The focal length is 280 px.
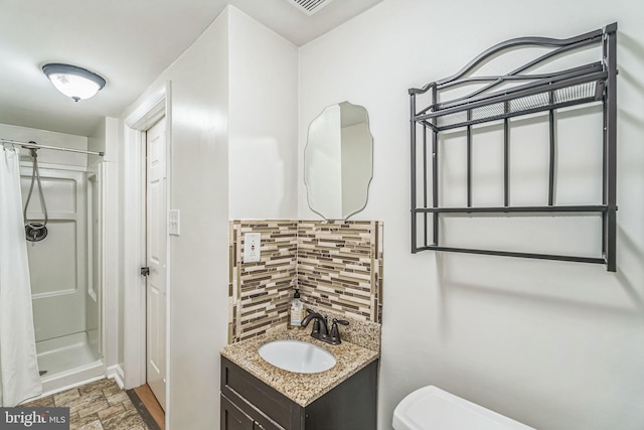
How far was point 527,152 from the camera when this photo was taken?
0.87 m

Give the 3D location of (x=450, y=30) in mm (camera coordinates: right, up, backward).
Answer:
(467, 671, -1024)

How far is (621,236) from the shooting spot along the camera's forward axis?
74 centimetres

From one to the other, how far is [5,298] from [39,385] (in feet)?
2.41

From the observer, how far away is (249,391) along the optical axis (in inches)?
43.1

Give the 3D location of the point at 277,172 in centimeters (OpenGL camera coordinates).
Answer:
(-23, 21, -143)

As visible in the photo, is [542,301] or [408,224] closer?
[542,301]

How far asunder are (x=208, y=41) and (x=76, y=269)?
3.11 meters

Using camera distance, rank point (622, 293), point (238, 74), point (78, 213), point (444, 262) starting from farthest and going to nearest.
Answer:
point (78, 213)
point (238, 74)
point (444, 262)
point (622, 293)

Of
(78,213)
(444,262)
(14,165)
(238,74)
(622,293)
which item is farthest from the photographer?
(78,213)

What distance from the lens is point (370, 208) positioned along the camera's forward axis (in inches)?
49.2

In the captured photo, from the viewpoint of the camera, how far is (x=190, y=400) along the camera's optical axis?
1468 millimetres

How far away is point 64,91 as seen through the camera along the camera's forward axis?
1714 millimetres

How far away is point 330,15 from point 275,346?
1.55 meters

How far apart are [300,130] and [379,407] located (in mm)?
1380

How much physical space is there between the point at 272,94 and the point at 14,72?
5.43 ft

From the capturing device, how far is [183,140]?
1558mm

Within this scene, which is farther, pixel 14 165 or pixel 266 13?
pixel 14 165

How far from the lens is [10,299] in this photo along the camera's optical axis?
210 cm

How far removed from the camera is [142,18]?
130 cm

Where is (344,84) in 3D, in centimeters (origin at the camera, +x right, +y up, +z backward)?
(11, 63, -135)

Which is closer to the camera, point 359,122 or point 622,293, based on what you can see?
point 622,293

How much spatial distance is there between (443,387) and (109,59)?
2.34m
